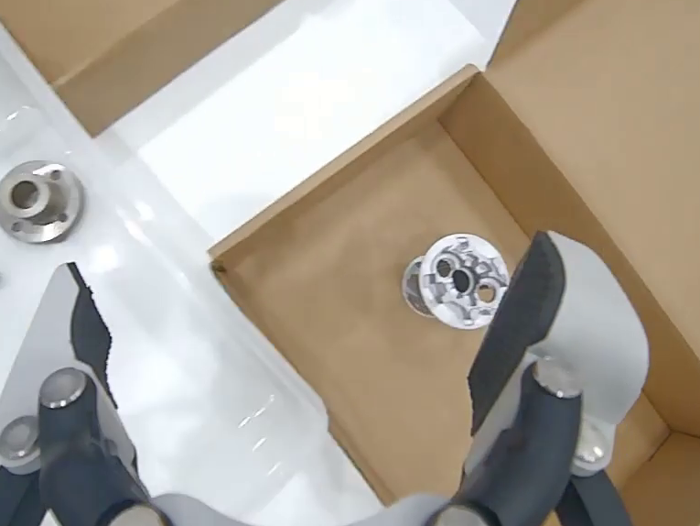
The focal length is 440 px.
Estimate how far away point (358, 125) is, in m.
0.332
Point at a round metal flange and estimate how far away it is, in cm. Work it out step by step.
Position in the image: (37, 197)
Endpoints: (38, 160), (38, 243)
Size in pixels = 243 - 160 = 83 px
Actual size ~ 5.4 cm
Depth = focal length * actual size / size in pixels = 440 * 5.4 / 83 = 28.6 cm
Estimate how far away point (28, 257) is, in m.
0.282
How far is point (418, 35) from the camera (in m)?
0.354
